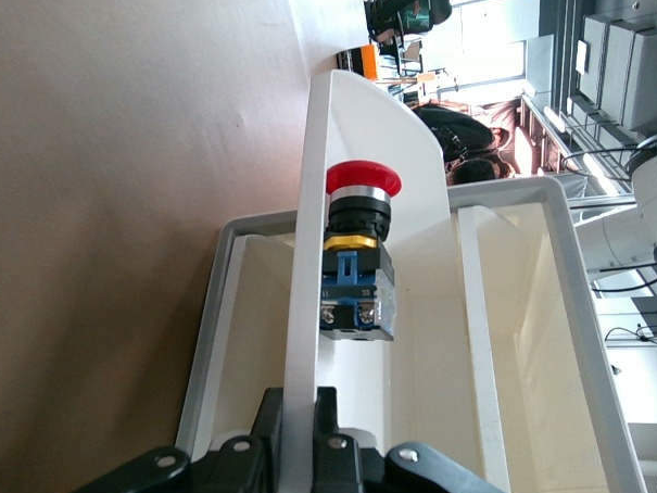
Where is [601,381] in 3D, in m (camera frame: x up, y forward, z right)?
(-0.079, 0.244, 0.160)

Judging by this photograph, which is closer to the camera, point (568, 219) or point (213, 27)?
point (568, 219)

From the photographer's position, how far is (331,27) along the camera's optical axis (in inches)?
35.15

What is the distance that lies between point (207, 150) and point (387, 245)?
0.183 meters

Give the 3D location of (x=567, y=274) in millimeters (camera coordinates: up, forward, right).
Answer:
(-19, 283, 162)

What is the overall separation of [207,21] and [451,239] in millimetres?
304

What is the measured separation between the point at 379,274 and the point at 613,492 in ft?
0.567

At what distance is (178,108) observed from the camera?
0.343 metres

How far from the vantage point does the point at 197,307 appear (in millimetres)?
344

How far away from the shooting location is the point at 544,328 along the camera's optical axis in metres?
0.397

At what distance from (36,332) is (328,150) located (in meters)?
0.182

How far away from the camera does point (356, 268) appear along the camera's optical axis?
20.3 centimetres

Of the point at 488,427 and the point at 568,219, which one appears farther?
the point at 568,219

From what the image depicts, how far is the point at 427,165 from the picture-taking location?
0.297 metres

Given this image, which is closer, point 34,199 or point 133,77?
point 34,199

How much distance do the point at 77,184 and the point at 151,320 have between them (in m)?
0.103

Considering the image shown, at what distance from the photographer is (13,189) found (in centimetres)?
20.5

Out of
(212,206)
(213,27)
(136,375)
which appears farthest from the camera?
(213,27)

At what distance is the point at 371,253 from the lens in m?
0.207

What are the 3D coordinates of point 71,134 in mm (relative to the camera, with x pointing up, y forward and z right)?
(65, 240, -148)

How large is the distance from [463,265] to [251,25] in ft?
1.245

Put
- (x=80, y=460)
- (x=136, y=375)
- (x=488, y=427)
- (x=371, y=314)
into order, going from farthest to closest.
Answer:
(x=136, y=375) > (x=488, y=427) > (x=80, y=460) > (x=371, y=314)

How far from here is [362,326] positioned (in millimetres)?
199
